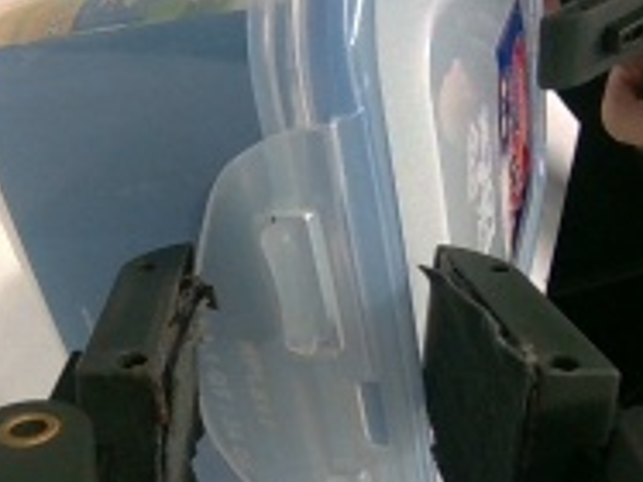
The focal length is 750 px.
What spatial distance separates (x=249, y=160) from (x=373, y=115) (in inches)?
0.65

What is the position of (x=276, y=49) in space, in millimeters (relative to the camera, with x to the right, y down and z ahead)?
(-6, -23, 90)

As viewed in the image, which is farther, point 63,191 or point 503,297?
point 63,191

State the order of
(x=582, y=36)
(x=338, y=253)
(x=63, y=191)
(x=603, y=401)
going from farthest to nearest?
1. (x=582, y=36)
2. (x=63, y=191)
3. (x=338, y=253)
4. (x=603, y=401)

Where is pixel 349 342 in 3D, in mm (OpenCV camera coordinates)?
(3, 14, 100)

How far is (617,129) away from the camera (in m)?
0.319

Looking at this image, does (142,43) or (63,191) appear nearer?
(142,43)

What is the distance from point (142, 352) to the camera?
76 millimetres

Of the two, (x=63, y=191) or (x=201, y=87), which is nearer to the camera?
(x=201, y=87)

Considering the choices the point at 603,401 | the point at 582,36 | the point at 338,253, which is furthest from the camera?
the point at 582,36

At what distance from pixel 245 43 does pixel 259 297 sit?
3.4cm

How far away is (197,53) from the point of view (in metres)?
0.096

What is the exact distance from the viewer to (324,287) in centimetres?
9.9

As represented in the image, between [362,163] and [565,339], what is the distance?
0.101 feet

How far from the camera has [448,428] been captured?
97mm

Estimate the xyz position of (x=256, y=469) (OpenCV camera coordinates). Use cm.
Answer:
(-1.2, 4.1, 13.0)

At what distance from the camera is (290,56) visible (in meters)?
0.090

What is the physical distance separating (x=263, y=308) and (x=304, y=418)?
0.021 meters

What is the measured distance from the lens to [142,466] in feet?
0.244

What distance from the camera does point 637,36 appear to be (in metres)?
0.234

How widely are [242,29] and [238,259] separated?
0.030 m

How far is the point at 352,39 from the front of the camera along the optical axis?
89mm

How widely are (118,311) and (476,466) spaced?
0.046 metres
